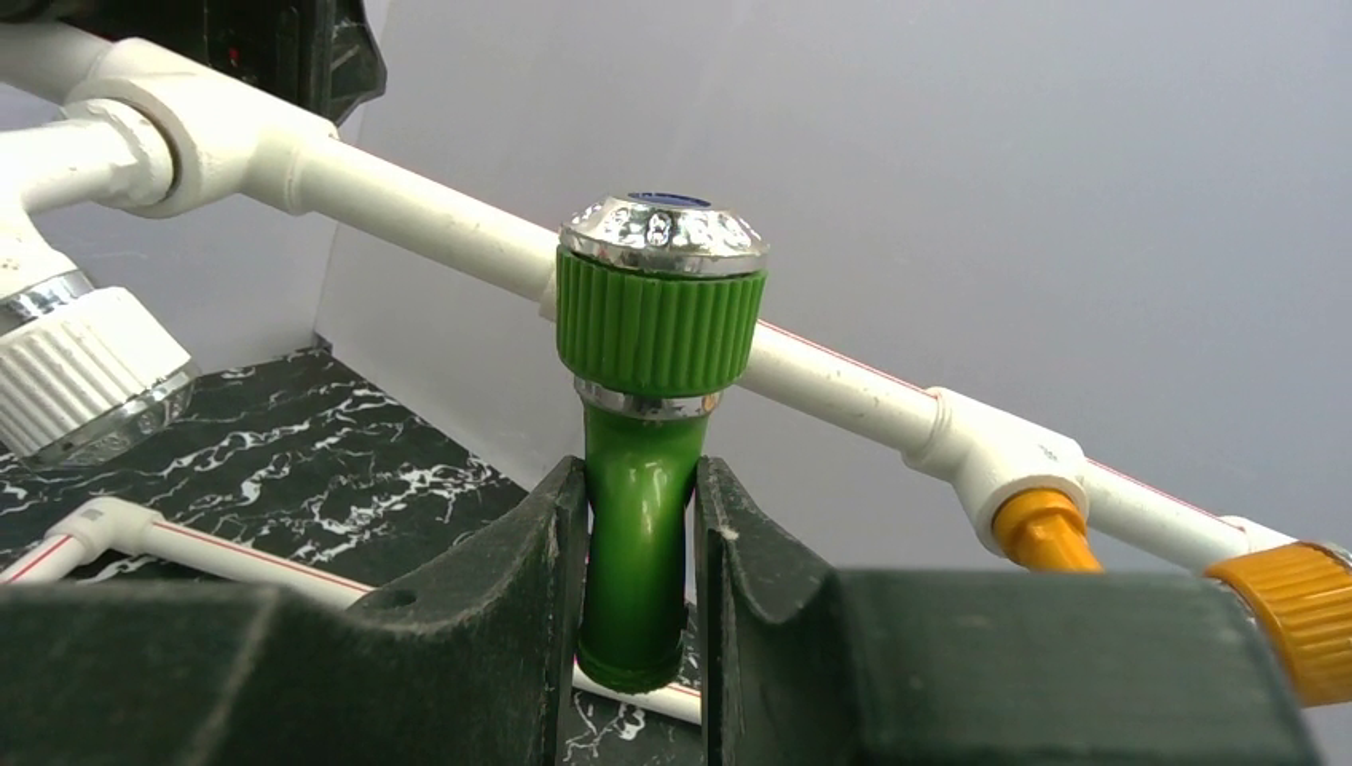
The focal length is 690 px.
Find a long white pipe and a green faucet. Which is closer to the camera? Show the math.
Long white pipe: pixel (429, 209), depth ≈ 22.4 cm
Green faucet: pixel (646, 417), depth ≈ 11.9 cm
Depths: 11.9 < 22.4
Closer: green faucet
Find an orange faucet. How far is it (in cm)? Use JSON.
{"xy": [1292, 607], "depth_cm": 16.6}
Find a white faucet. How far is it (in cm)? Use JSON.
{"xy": [72, 375], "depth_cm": 13.9}
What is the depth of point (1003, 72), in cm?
54.5
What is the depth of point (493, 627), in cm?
6.6
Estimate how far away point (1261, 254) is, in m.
0.506
